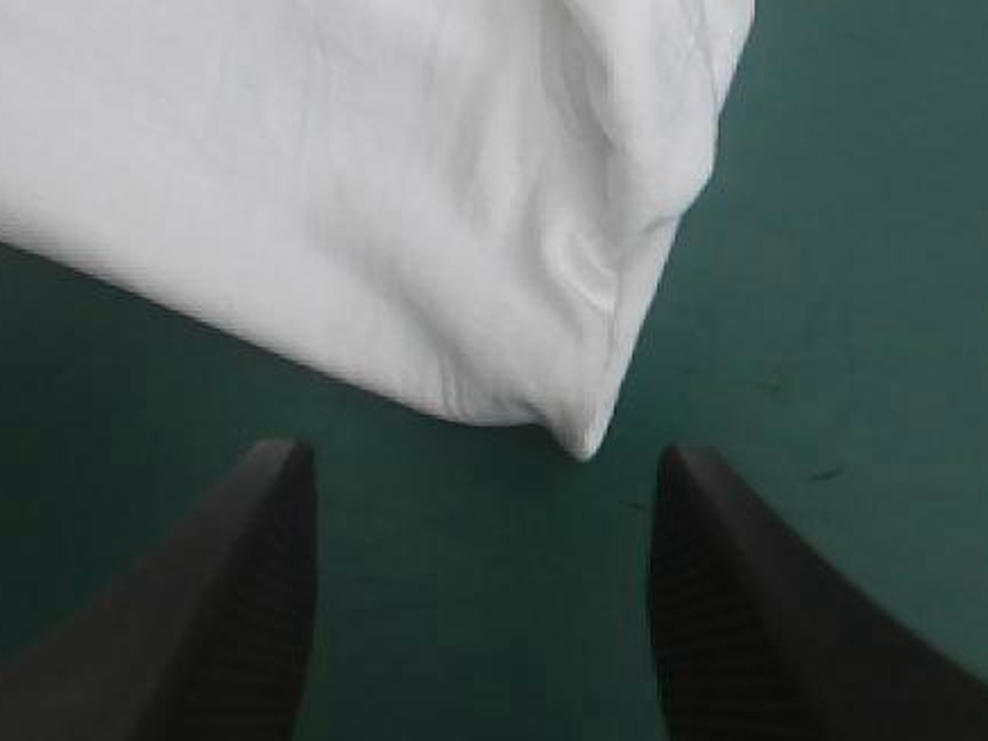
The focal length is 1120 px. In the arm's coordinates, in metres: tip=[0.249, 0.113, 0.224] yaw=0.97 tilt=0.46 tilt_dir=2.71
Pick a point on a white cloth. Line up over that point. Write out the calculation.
White cloth: pixel (334, 44)
Where the gripper would land: (521, 425)
Error right in the image ≈ -0.047 m
Error up in the image ≈ 0.089 m
Image right, in the arm's axes = (cos(yaw), sin(yaw)) = (cos(0.97), sin(0.97)) = (0.565, 0.825)
Image up, in the arm's axes = (-sin(yaw), cos(yaw)) = (-0.825, 0.565)
Move = error right × image right + error up × image up = -0.047 × (0.565, 0.825) + 0.089 × (-0.825, 0.565) = (-0.100, 0.012) m
Goal = tip + move = (0.249, 0.113) + (-0.100, 0.012) = (0.149, 0.125) m
Length of the move = √((-0.100)² + 0.012²) = 0.101 m
Lined up before the move (within 0.02 m)? 0.101 ≥ 0.02, so no
